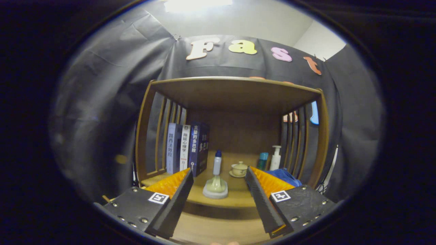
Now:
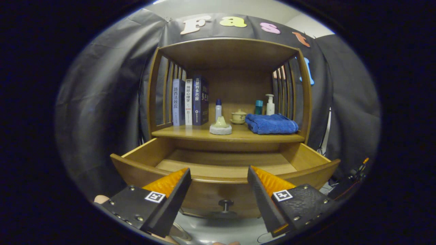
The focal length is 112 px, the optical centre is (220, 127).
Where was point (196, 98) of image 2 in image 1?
[193, 150]
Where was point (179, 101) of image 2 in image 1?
[174, 149]
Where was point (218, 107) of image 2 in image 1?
[218, 159]
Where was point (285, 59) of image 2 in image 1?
[301, 103]
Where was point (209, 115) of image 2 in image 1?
[207, 164]
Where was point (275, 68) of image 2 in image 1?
[286, 112]
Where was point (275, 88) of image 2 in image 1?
[284, 136]
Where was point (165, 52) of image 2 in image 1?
[160, 89]
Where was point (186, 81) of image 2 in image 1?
[184, 127]
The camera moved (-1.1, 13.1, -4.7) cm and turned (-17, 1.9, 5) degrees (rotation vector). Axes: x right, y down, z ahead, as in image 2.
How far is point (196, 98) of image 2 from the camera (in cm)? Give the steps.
In image 1: (193, 150)
Lens distortion: too large to triangulate
Depth by eye ≈ 48.9 cm
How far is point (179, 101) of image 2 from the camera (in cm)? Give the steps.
In image 1: (174, 149)
Lens distortion: too large to triangulate
Depth by eye ≈ 48.1 cm
